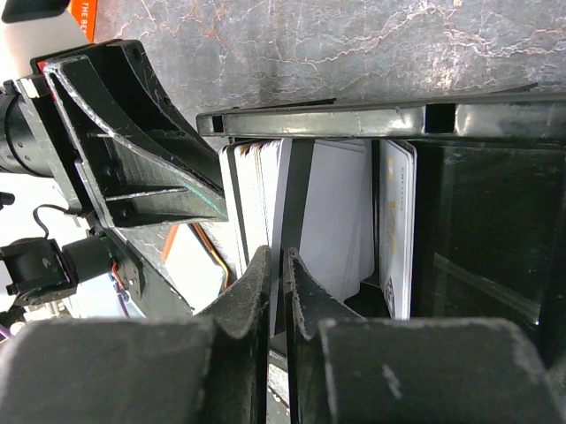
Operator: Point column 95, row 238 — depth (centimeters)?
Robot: 52.7 centimeters
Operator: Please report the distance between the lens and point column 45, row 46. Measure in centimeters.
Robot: 17.9 centimeters
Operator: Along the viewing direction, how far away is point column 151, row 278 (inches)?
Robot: 18.8 inches
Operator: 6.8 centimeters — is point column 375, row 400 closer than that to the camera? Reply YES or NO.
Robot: YES
